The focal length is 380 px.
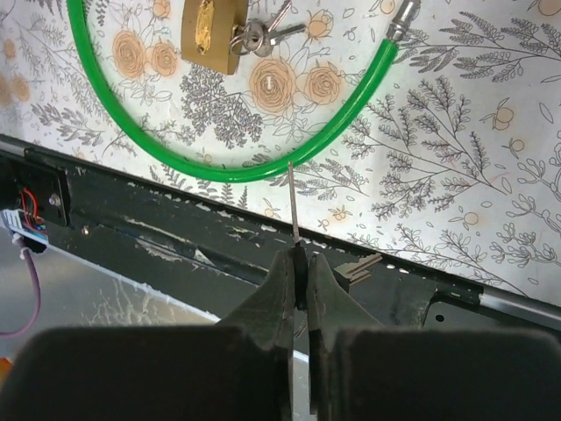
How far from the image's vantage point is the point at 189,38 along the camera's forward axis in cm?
29.1

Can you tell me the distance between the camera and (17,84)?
1.426 feet

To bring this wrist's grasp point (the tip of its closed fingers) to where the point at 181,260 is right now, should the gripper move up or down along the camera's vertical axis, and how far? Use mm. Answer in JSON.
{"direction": "down", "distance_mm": 31}

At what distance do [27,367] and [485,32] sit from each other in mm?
256

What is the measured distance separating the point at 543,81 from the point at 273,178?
196 millimetres

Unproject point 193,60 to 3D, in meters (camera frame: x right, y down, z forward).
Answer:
(-0.067, -0.116, 0.297)

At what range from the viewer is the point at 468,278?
0.868 feet

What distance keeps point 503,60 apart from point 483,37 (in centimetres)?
1.8

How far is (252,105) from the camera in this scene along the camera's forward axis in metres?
0.30

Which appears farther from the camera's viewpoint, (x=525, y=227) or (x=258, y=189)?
(x=258, y=189)

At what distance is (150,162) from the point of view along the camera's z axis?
377 mm

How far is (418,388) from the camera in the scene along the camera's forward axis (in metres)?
0.03

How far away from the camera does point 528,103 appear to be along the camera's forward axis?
0.697ft

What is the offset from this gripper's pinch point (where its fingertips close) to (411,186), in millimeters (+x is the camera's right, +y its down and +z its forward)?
(83, -37, 112)

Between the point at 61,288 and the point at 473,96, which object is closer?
the point at 473,96

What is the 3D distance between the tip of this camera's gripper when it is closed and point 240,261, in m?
0.22

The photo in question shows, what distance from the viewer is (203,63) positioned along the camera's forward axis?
0.961ft

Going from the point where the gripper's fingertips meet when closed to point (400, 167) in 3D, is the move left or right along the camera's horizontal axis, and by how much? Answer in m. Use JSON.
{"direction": "right", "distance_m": 0.075}

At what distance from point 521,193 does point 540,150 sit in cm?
2.8

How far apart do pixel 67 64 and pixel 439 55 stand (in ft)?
1.15

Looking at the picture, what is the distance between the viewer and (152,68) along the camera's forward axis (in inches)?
13.32

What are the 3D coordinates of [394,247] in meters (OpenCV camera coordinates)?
(0.087, 0.028, 0.282)

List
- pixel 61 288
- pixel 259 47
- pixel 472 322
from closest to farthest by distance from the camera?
1. pixel 472 322
2. pixel 259 47
3. pixel 61 288

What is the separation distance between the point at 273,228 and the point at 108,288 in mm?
265

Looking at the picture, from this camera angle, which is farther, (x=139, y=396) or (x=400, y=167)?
(x=400, y=167)

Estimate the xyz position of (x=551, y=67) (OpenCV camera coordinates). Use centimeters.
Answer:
(15.2, -8.1, 20.2)

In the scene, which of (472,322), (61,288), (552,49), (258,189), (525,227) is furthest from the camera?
(61,288)
